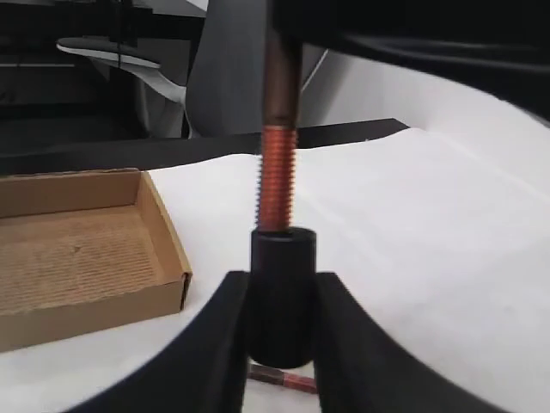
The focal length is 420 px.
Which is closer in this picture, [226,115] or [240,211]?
[240,211]

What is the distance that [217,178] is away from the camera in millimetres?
515

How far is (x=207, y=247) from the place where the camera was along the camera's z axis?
407mm

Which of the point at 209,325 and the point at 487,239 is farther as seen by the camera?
the point at 487,239

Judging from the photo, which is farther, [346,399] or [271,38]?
[271,38]

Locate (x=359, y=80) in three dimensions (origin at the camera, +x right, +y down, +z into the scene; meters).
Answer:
(0.180, -0.231, 0.911)

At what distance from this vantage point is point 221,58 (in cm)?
106.7

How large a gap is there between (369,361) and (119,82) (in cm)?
223.5

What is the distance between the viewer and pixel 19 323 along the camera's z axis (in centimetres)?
27.1

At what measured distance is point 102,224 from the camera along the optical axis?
0.404 metres

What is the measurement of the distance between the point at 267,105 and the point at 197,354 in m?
0.058

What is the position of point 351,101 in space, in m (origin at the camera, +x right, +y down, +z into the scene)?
(0.167, -0.193, 0.942)

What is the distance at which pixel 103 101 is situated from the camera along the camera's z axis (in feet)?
6.838

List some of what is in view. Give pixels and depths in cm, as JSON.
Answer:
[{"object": "black sleeve", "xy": [283, 251], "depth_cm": 10.5}, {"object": "box wall", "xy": [164, 224], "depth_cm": 36.4}, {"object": "bolt", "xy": [277, 172], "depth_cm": 10.7}, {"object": "tabletop", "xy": [430, 216], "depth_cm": 53.9}]

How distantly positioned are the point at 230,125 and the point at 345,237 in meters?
0.639

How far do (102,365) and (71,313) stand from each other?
1.58 inches

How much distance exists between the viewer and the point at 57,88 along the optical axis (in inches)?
84.98

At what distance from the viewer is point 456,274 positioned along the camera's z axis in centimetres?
44.7
